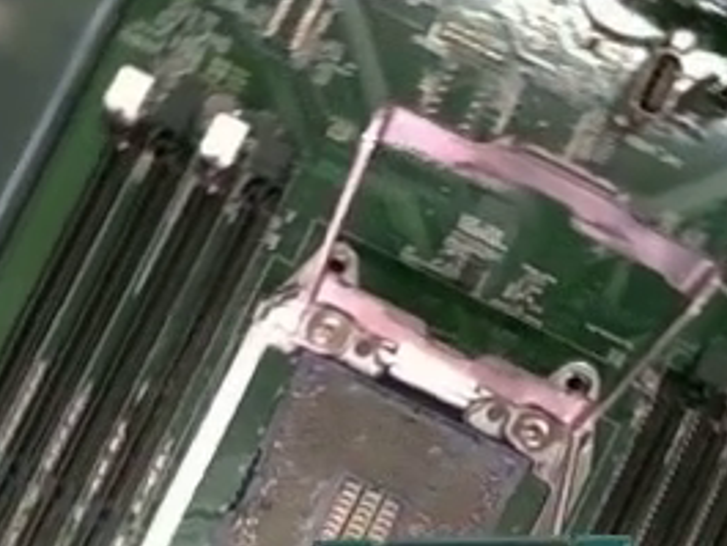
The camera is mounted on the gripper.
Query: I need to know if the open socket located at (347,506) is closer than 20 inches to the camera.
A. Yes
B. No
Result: A
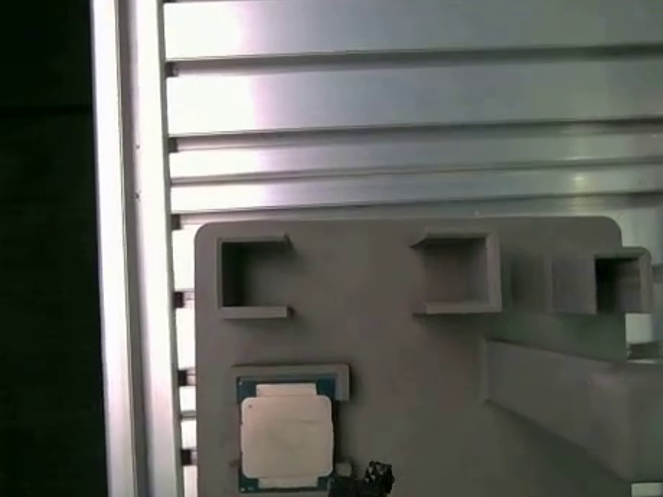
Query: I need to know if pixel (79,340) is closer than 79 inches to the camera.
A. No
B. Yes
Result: B
